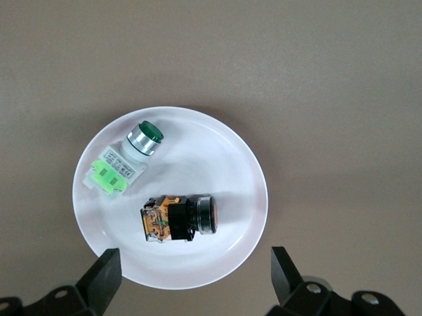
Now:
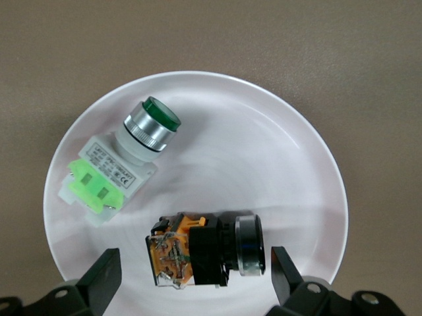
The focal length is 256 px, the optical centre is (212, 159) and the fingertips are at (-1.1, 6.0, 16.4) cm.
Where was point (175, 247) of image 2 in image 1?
[159, 215]
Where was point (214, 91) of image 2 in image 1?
[186, 117]
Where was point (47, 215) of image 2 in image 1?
[74, 195]
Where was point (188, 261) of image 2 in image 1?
[167, 224]
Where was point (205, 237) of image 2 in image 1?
[178, 209]
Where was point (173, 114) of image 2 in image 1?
[159, 132]
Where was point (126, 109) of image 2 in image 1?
[129, 126]
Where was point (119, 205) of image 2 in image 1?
[123, 188]
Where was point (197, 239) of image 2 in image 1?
[173, 211]
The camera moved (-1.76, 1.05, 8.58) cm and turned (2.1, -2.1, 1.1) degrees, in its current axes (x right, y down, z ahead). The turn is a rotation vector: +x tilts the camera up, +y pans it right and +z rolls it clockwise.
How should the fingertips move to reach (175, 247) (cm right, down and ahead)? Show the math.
Match in image 1: (159, 215)
Lens distortion: small, but the parallax is too slight for a reliable depth
Depth by eye ≈ 14.8 cm
Right of the camera = (x − centre x) × depth ÷ focal length = (175 − 212) × 14.8 ÷ 256 = -2.1 cm
Down from the camera = (y − centre y) × depth ÷ focal length = (247 − 159) × 14.8 ÷ 256 = 5.1 cm
From the fingertips = (right, down, depth) − fingertips = (-2.1, 5.1, 14.8) − (-1.1, 6.0, 16.4) = (-1.0, -0.9, -1.6) cm
Between the fingers? maybe
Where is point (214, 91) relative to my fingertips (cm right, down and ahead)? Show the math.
Match in image 1: (186, 117)
Lens distortion: small
With the camera's turn undone = (186, 117) rotated by (-2.1, 2.1, -1.1) degrees = (195, 127)
Disparity in y = 127 − 91 = 36 px
Pixels from centre = 127 − 159 = -32 px
Depth = (focal length × move down − pixels from centre × move ahead) ÷ disparity = (256 × 1.05 − (-32) × 8.58) ÷ 36 = (268.8 − (-274.56)) ÷ 36 = 543.36 ÷ 36 = 15.1 cm
Right of the camera = (x − centre x) × depth ÷ focal length = (214 − 212) × 15.1 ÷ 256 = 0.1 cm
Down from the camera = (y − centre y) × depth ÷ focal length = (91 − 159) × 15.1 ÷ 256 = -4.0 cm
From the fingertips = (right, down, depth) − fingertips = (0.1, -4.0, 15.1) − (-1.1, 6.0, 16.4) = (1.2, -10.0, -1.3) cm
Between the fingers? no
